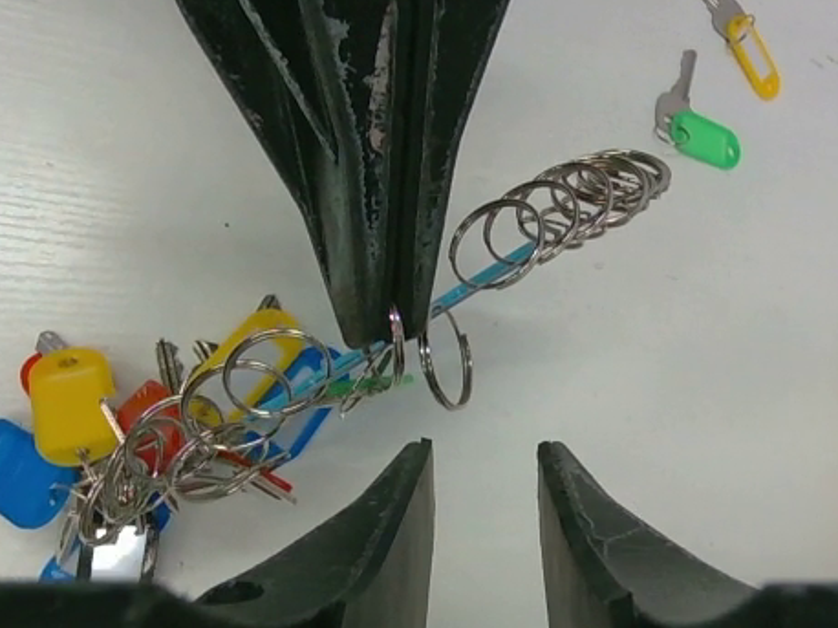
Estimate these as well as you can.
So that the arms' paths don't cross, which object should the right-hand arm in the image handle, the blue tag at pixel (6,473) or the silver key at pixel (672,101)? Format: JSON
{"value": "the silver key"}
If I put my fingers on the right side of the blue tag at pixel (6,473), from the camera's view, are they between the blue tag at pixel (6,473) and the silver key at pixel (672,101)? Format: JSON
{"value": "yes"}
If the blue tag at pixel (6,473) and the silver key at pixel (672,101) were lined up directly in front of the lens without changing how far each is from it, which would stay fully visible, the blue tag at pixel (6,473) or the silver key at pixel (672,101)? Format: JSON
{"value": "the blue tag"}
Is it false that the blue tag at pixel (6,473) is closer to the camera than the silver key at pixel (672,101)? Format: JSON
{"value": "no"}
